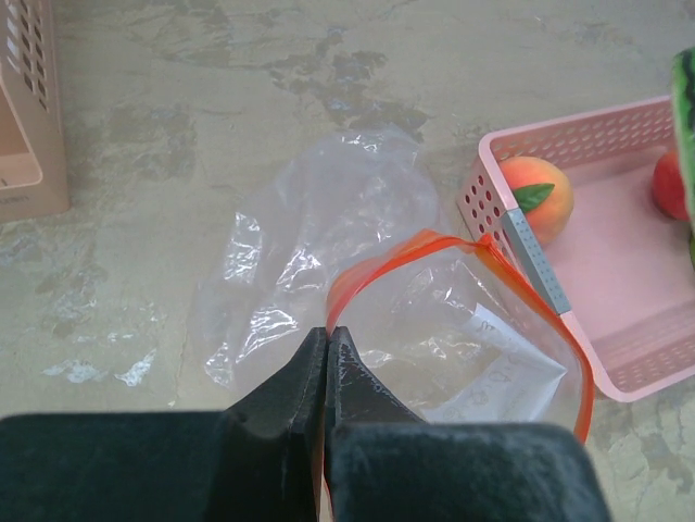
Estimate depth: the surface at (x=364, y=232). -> The surface at (x=364, y=232) sits about 36 cm away.
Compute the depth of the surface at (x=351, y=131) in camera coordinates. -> That's 41 cm.
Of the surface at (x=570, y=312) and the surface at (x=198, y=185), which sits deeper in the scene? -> the surface at (x=198, y=185)
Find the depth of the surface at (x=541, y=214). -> The surface at (x=541, y=214) sits about 31 cm away.
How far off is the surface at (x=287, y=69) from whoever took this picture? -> I'd estimate 42 cm.
